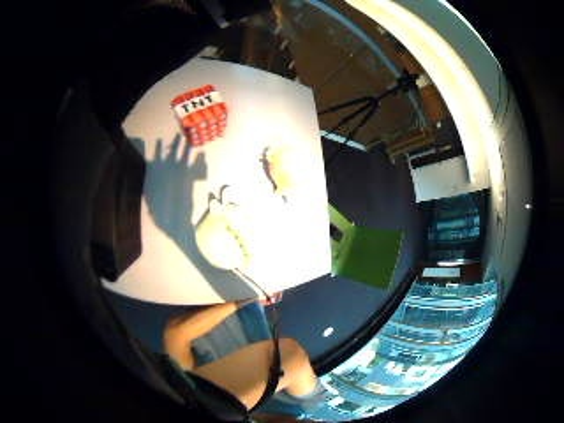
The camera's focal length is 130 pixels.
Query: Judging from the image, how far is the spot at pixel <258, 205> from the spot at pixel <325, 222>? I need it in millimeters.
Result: 246 mm
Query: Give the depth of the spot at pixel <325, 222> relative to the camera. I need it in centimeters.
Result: 45.8 cm
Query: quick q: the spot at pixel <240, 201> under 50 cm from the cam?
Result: yes
